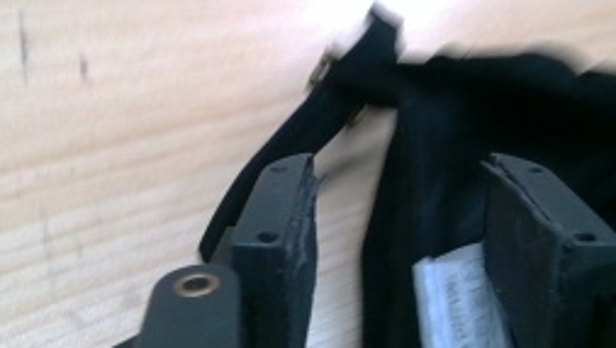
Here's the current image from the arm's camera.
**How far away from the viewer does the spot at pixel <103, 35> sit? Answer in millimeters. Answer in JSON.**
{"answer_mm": 226}

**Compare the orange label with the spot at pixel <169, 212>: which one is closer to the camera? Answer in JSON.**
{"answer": null}

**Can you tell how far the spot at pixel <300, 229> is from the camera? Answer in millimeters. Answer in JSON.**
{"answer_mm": 88}

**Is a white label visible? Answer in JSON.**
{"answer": true}

